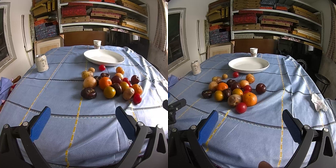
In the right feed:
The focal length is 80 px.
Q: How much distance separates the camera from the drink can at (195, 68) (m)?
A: ~0.43m
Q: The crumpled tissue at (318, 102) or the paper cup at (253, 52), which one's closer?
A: The crumpled tissue
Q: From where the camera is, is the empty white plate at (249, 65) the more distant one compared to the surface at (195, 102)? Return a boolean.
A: True
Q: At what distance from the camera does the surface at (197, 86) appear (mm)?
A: ~340mm
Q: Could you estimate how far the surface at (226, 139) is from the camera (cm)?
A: ~14cm
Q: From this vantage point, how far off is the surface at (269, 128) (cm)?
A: ~18cm
